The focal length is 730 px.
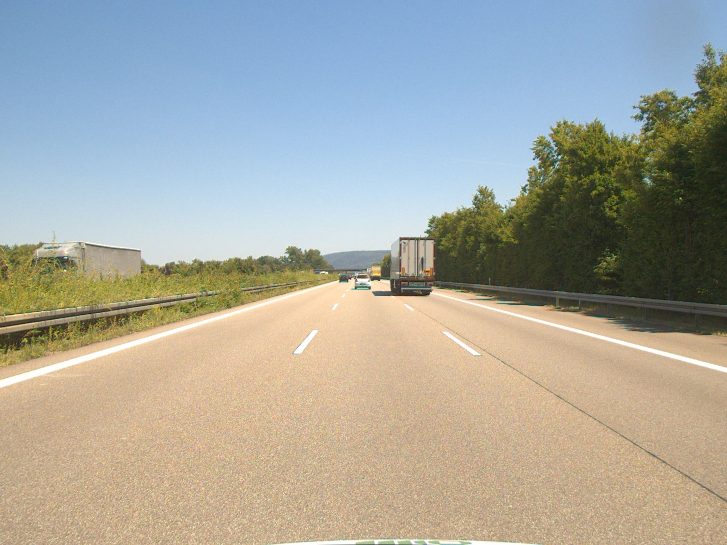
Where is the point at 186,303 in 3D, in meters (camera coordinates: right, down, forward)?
(-6.12, 1.02, 25.40)

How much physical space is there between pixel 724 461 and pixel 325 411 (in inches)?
161

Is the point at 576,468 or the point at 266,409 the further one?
the point at 266,409

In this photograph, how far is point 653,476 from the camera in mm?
5591

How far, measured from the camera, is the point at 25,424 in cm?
732

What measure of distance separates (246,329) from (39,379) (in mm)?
9183

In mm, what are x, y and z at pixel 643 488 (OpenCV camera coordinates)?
(2069, 1520, 5392)

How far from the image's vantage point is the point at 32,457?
20.0 ft

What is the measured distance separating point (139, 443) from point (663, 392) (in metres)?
6.70

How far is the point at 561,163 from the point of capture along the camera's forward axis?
4416 cm

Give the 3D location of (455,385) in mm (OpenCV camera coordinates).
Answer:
(1275, 1490, 10149)

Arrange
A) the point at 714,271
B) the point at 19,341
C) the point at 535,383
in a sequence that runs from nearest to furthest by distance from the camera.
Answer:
the point at 535,383
the point at 19,341
the point at 714,271

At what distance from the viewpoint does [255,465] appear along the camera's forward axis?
585 centimetres

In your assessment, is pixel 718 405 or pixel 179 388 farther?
pixel 179 388

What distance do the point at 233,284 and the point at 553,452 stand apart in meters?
31.0

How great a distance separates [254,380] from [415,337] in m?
7.81

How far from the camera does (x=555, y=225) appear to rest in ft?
145

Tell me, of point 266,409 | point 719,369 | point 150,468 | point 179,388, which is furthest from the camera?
point 719,369

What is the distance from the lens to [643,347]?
51.3 feet

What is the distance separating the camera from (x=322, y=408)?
27.6 feet

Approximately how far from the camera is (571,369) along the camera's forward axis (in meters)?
12.0

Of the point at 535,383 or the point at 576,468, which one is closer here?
the point at 576,468

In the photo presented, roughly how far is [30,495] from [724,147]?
24152 mm
